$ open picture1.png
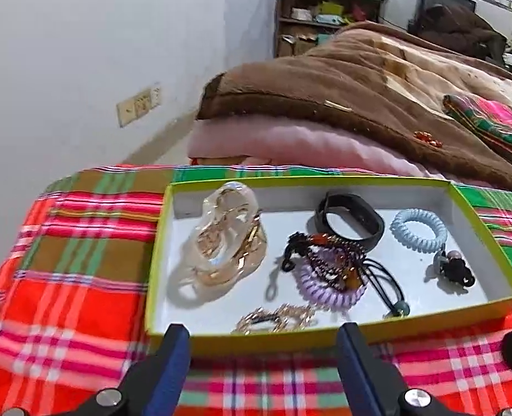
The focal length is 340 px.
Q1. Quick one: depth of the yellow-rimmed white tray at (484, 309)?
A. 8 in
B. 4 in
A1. A

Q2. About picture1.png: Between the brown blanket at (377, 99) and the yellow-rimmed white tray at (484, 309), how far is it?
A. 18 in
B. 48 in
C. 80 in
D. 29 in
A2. A

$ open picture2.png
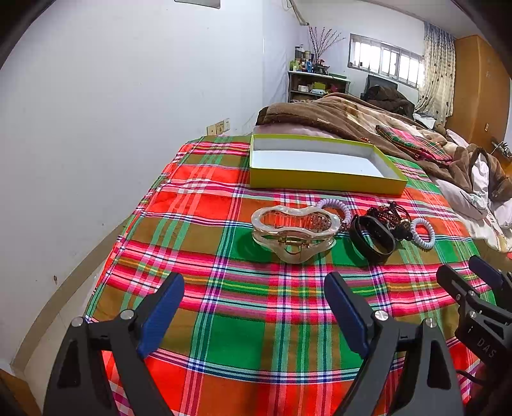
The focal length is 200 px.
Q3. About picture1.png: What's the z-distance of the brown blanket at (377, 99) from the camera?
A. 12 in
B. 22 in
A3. B

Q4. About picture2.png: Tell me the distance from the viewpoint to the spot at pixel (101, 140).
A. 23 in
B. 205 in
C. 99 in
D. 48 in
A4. A

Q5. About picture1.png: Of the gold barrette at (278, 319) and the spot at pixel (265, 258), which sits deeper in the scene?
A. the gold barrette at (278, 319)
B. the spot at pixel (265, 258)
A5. B

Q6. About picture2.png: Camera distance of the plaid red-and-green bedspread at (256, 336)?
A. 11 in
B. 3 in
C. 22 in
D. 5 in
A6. D

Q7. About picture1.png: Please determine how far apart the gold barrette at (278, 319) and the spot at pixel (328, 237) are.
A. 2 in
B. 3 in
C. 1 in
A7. B

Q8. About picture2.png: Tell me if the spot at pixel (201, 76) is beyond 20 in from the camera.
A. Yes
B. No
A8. A

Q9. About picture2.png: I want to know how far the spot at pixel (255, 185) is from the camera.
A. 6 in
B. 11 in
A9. B

